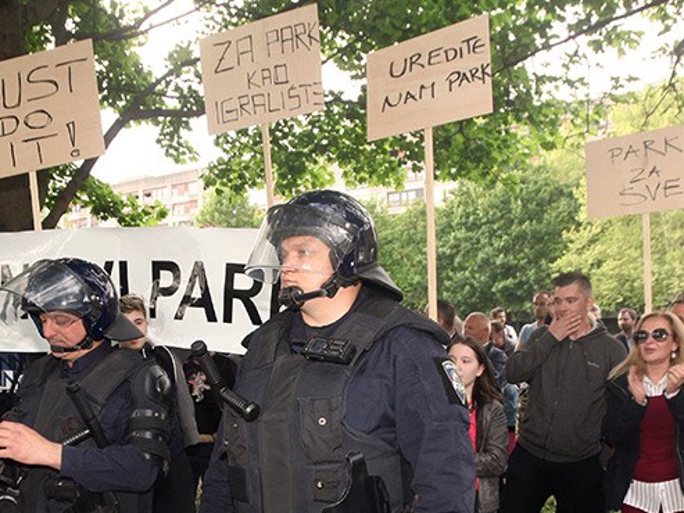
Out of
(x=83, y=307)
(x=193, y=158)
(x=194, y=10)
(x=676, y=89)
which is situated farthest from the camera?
(x=193, y=158)

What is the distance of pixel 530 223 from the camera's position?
4712 cm

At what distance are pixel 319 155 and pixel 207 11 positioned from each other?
91.4 inches

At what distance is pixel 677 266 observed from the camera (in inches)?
1718

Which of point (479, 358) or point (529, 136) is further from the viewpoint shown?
point (529, 136)

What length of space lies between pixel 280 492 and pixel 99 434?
3.09ft

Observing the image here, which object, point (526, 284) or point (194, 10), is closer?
point (194, 10)

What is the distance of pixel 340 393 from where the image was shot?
2.73 meters

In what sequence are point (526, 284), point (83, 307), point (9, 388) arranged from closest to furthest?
point (83, 307) < point (9, 388) < point (526, 284)

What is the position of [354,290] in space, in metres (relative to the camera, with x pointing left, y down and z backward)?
(-0.04, 0.13, -3.08)

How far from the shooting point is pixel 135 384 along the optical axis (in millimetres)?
3380

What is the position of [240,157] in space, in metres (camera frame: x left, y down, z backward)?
(1.49, -1.41, -12.20)

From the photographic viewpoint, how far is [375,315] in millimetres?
2898

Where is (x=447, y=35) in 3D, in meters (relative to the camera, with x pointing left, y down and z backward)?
(-0.61, -1.27, -5.04)

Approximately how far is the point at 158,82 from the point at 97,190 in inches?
88.5

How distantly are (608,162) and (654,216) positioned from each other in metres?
42.7

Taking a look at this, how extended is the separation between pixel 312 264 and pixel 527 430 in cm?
295

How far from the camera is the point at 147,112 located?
36.6ft

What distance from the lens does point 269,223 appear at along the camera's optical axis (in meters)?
3.15

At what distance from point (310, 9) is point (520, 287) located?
43.7 m

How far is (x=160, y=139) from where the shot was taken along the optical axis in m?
11.9

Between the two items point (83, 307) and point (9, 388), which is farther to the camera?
point (9, 388)

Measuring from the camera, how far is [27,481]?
3.23 metres
